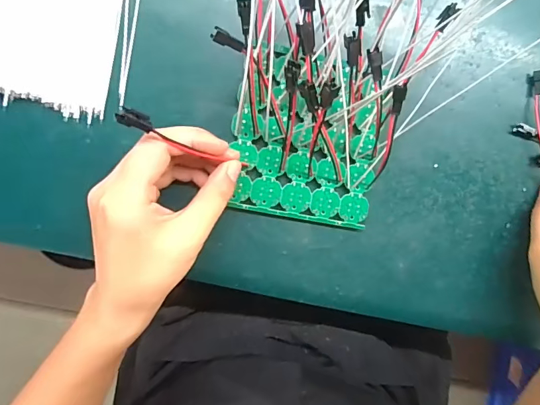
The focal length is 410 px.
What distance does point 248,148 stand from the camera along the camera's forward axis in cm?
29.4

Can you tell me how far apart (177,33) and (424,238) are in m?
0.240

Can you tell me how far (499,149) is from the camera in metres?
0.301

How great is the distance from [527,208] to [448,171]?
0.071 metres

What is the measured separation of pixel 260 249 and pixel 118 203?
11.0 cm

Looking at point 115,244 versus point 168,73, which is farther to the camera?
point 168,73

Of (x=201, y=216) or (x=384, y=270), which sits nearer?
(x=201, y=216)

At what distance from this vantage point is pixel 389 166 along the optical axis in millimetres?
303

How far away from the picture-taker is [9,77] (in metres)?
0.287

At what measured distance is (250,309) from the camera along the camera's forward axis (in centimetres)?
47.8

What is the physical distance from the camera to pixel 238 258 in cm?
30.9

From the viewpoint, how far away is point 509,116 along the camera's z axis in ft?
0.987

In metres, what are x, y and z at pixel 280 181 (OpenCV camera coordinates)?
(0.009, -0.016, 0.298)

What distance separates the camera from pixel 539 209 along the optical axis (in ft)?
0.944

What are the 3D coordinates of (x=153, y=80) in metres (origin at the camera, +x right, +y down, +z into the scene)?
(-0.081, -0.088, 0.294)

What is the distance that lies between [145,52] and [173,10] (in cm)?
3.6

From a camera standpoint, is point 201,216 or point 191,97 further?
point 191,97

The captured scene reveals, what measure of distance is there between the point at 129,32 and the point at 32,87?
7.3cm

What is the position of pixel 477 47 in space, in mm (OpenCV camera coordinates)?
(162, -121, 289)

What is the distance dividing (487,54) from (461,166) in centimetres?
9.0

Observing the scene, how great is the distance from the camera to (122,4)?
0.943ft
